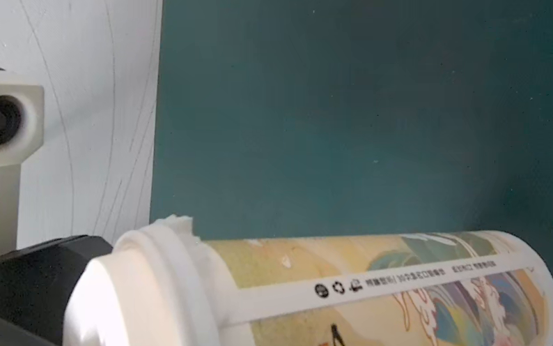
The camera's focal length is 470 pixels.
- camera proximity the spot at pixel 198,100 vs the spot at pixel 336,68: the spot at pixel 336,68
- the spot at pixel 1,24 distance from viewpoint: 56.7 cm
- estimated 3D distance, the spot at pixel 1,24 to the spot at pixel 267,169: 40.5 cm
- the spot at pixel 267,169 distance to camera: 38.3 cm
- depth of the spot at pixel 191,341: 10.6 cm
- less depth (the spot at pixel 459,341 vs the spot at pixel 522,275): the spot at pixel 459,341
